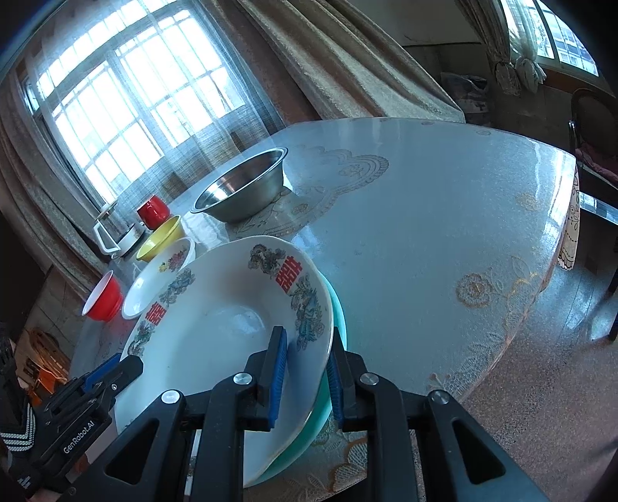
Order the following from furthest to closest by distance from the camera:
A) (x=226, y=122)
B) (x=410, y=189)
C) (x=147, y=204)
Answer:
1. (x=226, y=122)
2. (x=147, y=204)
3. (x=410, y=189)

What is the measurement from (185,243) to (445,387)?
35.7cm

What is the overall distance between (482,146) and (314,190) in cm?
25.3

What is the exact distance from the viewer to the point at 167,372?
16.8 cm

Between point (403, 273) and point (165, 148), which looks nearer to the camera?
point (403, 273)

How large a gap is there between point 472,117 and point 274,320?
6.896 ft

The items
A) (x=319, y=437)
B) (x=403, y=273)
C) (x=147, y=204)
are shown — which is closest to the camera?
(x=319, y=437)

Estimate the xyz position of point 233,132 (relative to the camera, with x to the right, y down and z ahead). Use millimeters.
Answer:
(-348, -690, 1010)

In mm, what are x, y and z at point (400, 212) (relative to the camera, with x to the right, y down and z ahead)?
(89, -53, 202)

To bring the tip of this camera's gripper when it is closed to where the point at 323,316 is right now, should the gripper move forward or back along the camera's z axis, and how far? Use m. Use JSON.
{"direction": "back", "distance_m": 0.020}

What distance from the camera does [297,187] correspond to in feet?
1.091

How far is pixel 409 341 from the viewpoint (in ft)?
0.405

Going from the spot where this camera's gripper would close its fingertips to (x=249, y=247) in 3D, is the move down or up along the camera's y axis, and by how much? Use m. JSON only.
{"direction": "up", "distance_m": 0.055}

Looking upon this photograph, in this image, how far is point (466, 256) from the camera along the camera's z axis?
0.460 ft

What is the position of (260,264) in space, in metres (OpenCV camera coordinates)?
(-0.033, -0.004, 0.179)

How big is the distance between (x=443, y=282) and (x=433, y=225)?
6.0cm

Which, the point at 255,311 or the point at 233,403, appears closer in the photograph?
the point at 233,403

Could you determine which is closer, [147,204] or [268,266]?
[268,266]

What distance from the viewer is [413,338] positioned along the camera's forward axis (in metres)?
0.123

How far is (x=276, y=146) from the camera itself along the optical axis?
62.2 cm

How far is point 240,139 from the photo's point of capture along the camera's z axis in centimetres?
103.8

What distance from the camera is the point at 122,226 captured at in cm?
91.4

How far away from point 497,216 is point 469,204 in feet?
0.099

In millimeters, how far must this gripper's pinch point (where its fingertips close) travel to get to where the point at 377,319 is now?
48

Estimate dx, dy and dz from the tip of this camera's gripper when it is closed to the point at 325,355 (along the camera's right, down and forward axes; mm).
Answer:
(8, -1, -34)

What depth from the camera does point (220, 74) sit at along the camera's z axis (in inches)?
32.44

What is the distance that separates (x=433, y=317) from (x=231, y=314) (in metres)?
0.151
